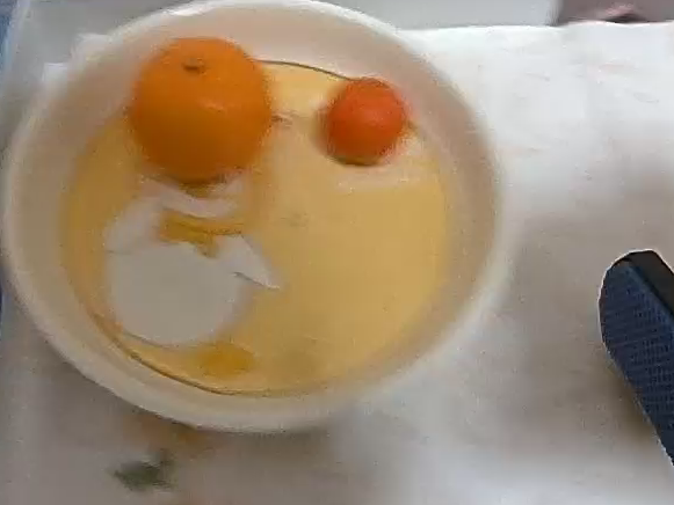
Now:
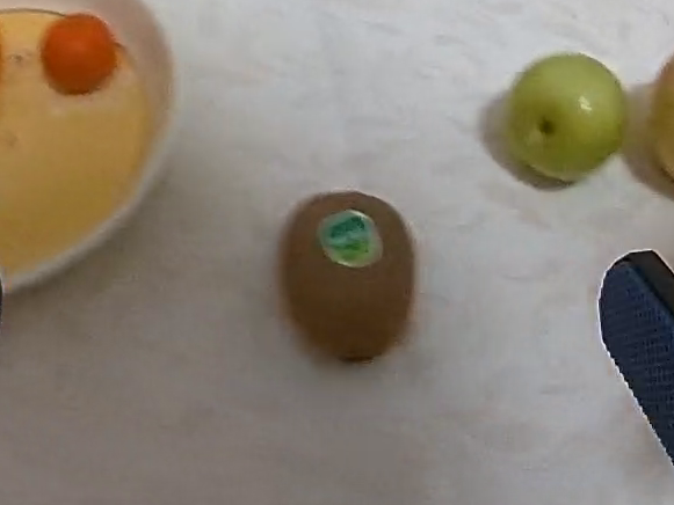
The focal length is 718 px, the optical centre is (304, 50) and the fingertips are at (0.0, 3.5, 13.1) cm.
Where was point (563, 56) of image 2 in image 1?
out of view
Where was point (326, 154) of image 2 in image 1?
[617, 228]
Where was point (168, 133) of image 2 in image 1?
[500, 218]
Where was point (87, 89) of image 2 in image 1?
[373, 161]
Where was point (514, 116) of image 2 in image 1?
out of view
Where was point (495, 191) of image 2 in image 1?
out of view
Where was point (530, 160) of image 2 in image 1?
out of view
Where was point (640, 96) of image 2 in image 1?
out of view
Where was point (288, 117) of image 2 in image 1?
[574, 189]
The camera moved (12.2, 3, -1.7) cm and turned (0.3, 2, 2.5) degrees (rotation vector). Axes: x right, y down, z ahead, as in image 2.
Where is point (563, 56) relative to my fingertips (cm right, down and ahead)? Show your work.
Same point in image 1: out of view, so can't triangulate
Estimated depth ≈ 28.5 cm
Right of the camera ≈ 10.7 cm
Down from the camera ≈ 0.3 cm
From the fingertips = (right, down, depth) - fingertips = (10.7, 0.3, 28.5) - (0.0, 3.5, 13.1) = (10.7, -3.2, 15.4) cm
Would the fingertips close on that exact spot? no
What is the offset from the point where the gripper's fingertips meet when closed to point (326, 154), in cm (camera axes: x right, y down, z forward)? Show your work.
Same point in image 1: (617, 228)
Lens distortion: too large to triangulate
Estimated depth ≈ 30.9 cm
Right of the camera = (x - centre x) × depth / focal length = (326 - 304) × 30.9 / 718 = 0.9 cm
Down from the camera = (y - centre y) × depth / focal length = (154 - 50) × 30.9 / 718 = 4.5 cm
From the fingertips = (right, down, depth) - fingertips = (0.9, 4.5, 30.9) - (0.0, 3.5, 13.1) = (0.9, 1.0, 17.8) cm
Would the fingertips close on that exact spot? no
